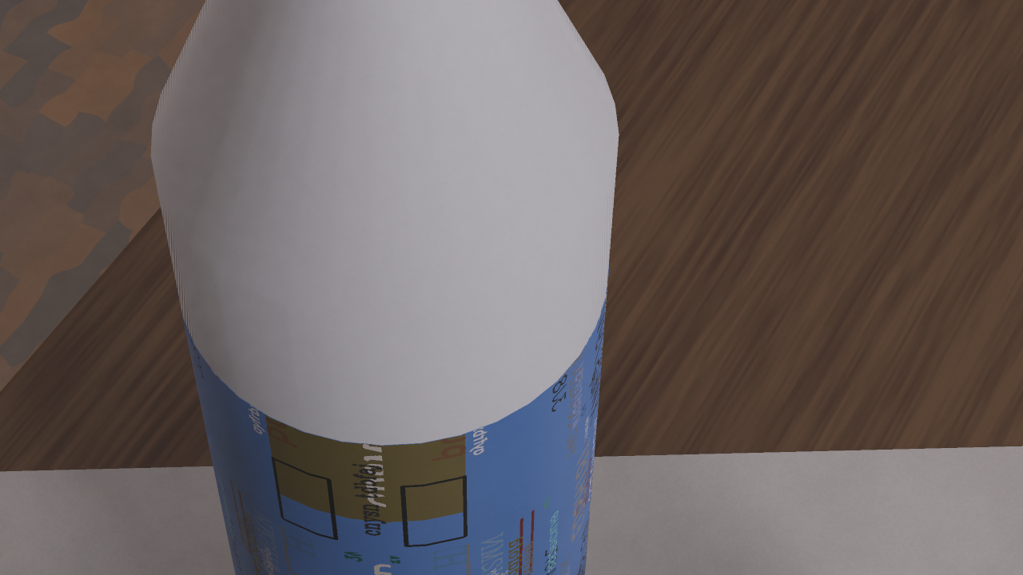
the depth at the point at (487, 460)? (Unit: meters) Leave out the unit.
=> 0.357
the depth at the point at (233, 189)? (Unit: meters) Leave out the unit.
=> 0.313
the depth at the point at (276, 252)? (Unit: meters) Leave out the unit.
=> 0.314
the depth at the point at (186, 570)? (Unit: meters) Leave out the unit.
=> 0.500
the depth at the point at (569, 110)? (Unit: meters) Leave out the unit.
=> 0.320
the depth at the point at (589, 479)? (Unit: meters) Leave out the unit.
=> 0.409
